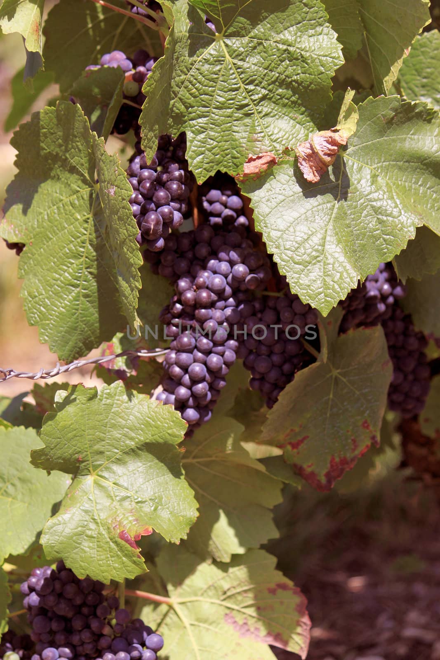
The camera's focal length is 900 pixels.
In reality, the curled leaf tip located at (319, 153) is 2.3 centimetres wide.
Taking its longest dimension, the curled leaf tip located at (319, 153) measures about 3.5 centimetres.
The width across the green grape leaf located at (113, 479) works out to 12.1 centimetres.
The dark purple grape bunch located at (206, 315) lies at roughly 58.3 centimetres from the camera.
